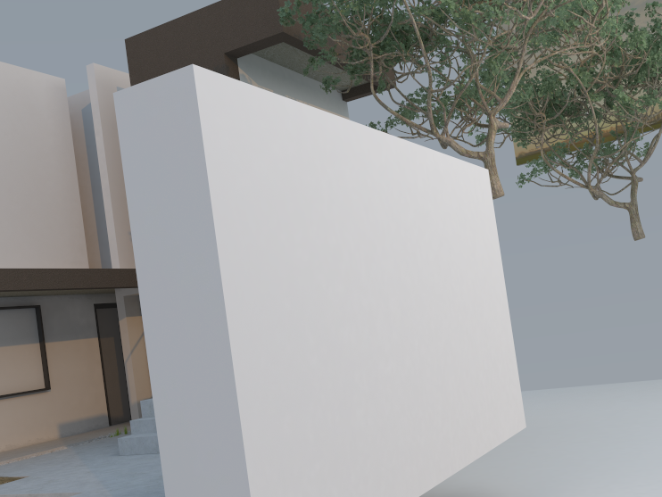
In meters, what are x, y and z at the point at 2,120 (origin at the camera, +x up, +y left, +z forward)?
(1.93, 4.96, 12.06)

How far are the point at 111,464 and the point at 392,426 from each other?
3931 millimetres

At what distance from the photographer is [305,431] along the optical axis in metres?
3.83

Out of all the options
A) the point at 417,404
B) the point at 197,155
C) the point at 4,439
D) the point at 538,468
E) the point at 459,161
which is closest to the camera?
the point at 197,155

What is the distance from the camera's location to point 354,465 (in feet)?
13.8

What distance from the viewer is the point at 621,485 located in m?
6.95

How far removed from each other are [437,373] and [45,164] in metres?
9.19

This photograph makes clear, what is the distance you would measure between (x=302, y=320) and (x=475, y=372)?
8.30ft

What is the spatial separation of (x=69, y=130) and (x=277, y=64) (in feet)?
12.1

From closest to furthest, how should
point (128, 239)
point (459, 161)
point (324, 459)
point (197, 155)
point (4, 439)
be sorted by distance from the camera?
1. point (197, 155)
2. point (324, 459)
3. point (459, 161)
4. point (4, 439)
5. point (128, 239)

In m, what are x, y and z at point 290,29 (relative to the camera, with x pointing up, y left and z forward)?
(2.95, 0.55, 10.88)

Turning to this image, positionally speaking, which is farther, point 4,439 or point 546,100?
point 546,100

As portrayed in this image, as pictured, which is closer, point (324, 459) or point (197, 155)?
point (197, 155)

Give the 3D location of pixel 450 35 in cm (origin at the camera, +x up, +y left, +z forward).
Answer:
(228, -128, 860)

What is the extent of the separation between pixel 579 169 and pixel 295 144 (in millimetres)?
13600

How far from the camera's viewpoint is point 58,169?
42.1 ft

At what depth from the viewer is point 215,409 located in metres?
3.46

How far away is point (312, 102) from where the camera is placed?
1320 centimetres

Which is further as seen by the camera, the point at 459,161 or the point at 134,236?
the point at 459,161

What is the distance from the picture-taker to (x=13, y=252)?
11.8 meters

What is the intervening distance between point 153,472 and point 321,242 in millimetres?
3366

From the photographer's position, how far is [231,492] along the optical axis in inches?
134

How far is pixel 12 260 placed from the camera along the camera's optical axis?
11.7 m
